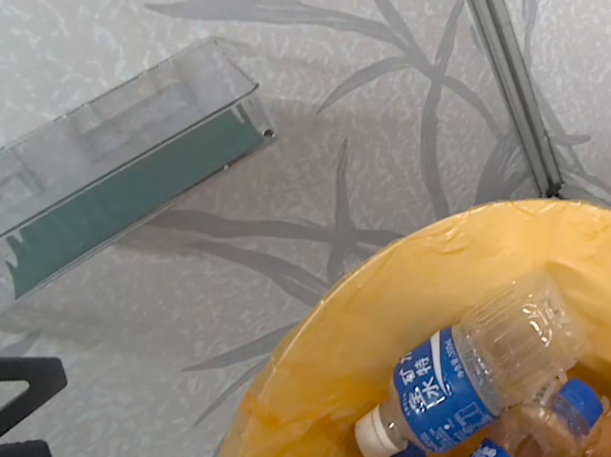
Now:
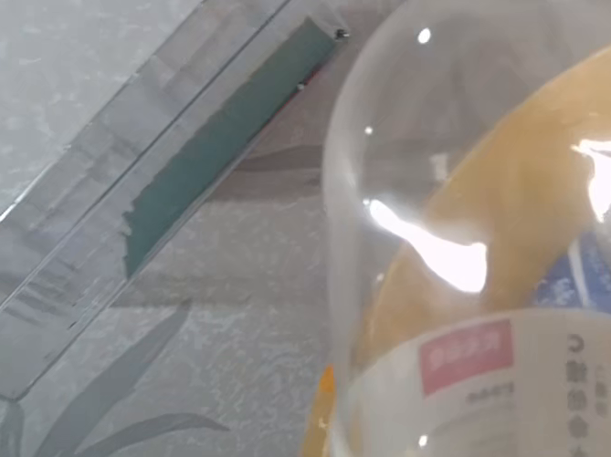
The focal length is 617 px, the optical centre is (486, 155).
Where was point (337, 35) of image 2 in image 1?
[265, 133]
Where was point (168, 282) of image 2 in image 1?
[24, 310]
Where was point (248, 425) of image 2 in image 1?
out of view
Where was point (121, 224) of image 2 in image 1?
[3, 247]
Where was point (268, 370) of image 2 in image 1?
[93, 416]
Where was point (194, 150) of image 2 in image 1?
[106, 196]
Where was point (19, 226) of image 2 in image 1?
out of view
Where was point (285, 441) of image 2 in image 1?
out of view
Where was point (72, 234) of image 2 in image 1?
out of view
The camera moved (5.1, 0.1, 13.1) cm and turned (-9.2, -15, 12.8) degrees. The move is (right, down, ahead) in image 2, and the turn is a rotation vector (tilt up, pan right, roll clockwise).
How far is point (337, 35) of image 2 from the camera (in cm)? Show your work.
Same point in image 1: (265, 133)
Lens distortion: small, but non-square pixels can throw off triangulation
Estimated depth ≈ 46.3 cm
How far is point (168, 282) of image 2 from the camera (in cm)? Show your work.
Same point in image 1: (24, 310)
Lens distortion: small, but non-square pixels can throw off triangulation
Estimated depth ≈ 57.5 cm
